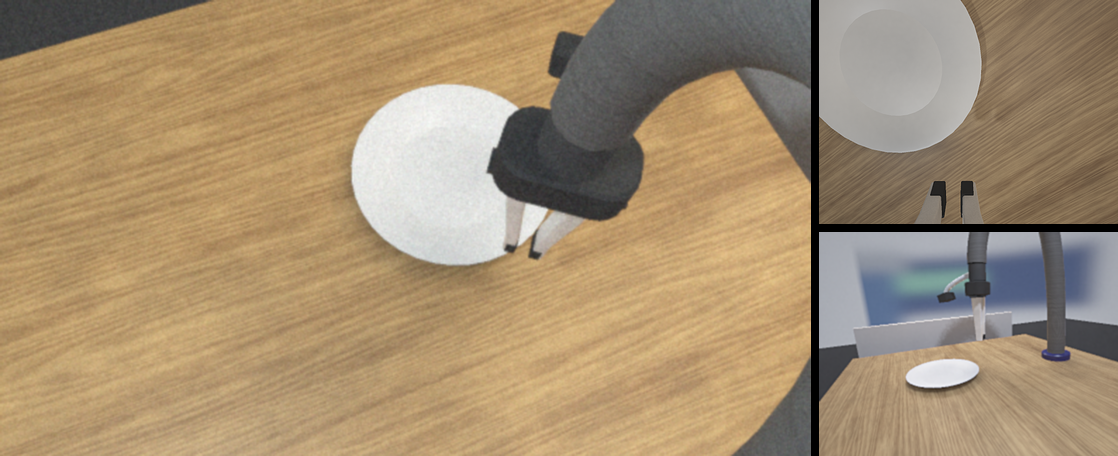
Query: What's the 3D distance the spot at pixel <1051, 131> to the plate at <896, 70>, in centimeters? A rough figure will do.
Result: Roughly 20cm.
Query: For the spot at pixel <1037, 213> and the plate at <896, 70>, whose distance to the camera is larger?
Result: The spot at pixel <1037, 213>.
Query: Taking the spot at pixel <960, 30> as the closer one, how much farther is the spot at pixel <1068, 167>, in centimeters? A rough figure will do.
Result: Roughly 6cm.
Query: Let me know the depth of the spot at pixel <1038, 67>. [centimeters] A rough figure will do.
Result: Roughly 20cm.
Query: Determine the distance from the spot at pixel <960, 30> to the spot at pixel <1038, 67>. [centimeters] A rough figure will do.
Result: Roughly 10cm.
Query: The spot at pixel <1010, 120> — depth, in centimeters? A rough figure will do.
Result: Roughly 22cm.
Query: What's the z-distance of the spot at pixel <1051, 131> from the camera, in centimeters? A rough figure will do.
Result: Roughly 22cm.
